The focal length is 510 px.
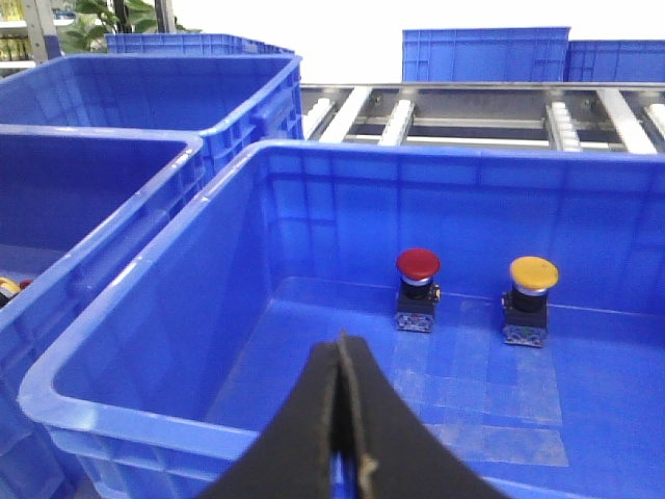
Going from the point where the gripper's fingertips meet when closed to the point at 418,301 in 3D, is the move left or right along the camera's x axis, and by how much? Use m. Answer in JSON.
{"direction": "right", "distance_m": 0.069}

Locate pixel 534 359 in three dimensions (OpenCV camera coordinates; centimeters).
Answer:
(16.1, 9.8, 41.7)

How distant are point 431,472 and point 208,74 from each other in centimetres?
78.2

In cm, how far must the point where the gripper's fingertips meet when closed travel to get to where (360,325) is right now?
35.1

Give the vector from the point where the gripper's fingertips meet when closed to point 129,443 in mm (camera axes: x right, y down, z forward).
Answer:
(-94, 60, 113)

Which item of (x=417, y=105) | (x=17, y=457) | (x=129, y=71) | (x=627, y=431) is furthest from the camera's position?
(x=417, y=105)

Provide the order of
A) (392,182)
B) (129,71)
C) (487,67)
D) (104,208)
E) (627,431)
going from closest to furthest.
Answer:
(627,431) < (392,182) < (104,208) < (129,71) < (487,67)

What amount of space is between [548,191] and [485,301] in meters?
0.120

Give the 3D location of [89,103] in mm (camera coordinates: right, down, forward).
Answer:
(-410, -224, 852)

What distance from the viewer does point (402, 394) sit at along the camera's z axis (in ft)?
1.305

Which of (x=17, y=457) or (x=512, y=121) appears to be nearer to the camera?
(x=17, y=457)

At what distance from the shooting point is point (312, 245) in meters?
0.500

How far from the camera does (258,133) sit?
1.905 feet

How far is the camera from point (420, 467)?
0.222 feet

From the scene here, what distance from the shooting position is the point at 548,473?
33.6 centimetres

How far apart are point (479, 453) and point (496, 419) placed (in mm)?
33

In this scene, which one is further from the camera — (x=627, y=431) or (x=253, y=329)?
(x=253, y=329)

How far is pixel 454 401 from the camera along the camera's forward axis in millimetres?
388

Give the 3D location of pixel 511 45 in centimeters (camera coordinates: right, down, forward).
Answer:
(33.7, -37.3, 99.0)

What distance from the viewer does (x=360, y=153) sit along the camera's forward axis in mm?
433

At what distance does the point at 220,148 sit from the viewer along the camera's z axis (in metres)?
0.508

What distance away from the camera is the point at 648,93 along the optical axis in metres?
0.836

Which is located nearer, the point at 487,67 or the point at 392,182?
the point at 392,182

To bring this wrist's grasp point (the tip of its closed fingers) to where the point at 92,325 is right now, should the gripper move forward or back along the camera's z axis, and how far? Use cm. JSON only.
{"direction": "forward", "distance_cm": 15.1}

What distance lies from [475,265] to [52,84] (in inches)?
27.65

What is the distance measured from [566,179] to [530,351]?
143 millimetres

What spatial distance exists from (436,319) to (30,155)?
43.3 centimetres
